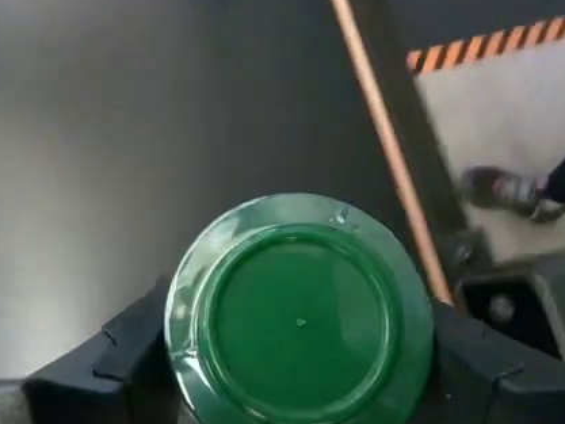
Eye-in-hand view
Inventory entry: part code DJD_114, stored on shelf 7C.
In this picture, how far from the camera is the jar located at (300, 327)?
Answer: 7 cm
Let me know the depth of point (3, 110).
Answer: 16 cm
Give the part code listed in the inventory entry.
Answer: The part code is DJD_114.
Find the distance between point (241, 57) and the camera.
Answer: 18 cm
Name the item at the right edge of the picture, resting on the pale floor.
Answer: a shoe on someone's foot
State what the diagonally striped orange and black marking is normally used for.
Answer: warning people of a hazard
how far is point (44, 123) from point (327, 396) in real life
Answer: 15 cm
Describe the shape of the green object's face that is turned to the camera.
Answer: The green object's face is round.
